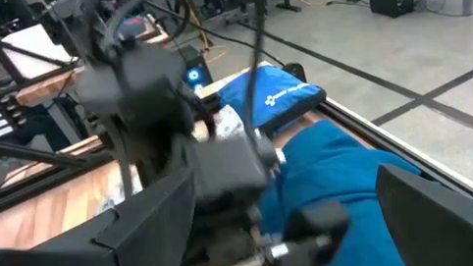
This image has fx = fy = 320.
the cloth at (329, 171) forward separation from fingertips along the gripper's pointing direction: 252 mm
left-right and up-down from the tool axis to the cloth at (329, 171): Right by 69 mm; down by 127 mm
